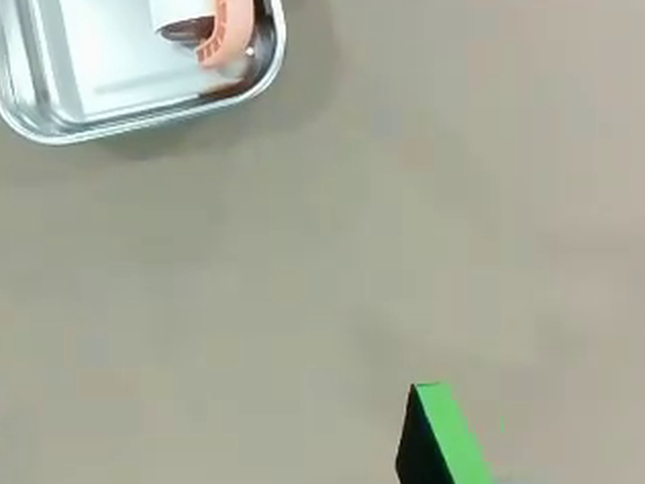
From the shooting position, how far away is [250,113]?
0.35 meters

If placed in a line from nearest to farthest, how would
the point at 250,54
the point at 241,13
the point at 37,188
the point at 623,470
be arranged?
the point at 241,13 < the point at 250,54 < the point at 37,188 < the point at 623,470

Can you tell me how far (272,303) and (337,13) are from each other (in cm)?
14.5

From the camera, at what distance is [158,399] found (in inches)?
14.27

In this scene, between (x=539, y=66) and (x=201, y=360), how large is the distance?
0.23m

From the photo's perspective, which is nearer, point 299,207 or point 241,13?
point 241,13

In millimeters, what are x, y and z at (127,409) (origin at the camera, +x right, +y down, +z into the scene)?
(-97, 86, 361)

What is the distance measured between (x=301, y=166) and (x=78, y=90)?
0.377ft

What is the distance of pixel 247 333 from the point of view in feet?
1.19

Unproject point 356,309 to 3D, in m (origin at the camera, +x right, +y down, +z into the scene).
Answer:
(0.017, 0.033, 0.366)

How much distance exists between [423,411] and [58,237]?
0.27m

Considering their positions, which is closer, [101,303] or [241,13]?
[241,13]

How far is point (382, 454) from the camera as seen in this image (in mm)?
376

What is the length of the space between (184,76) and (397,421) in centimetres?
20.3

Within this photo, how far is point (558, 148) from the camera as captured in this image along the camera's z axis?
0.37m

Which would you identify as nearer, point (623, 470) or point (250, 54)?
point (250, 54)

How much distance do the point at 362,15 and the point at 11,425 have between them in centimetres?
27.6

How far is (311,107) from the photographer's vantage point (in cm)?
35.4

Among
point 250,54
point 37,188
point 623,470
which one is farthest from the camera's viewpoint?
point 623,470

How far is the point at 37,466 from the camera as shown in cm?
36.1

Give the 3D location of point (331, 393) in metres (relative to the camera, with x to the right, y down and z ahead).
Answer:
(0.006, 0.076, 0.370)

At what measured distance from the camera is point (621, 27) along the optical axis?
363mm

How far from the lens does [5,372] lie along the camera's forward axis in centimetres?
35.4
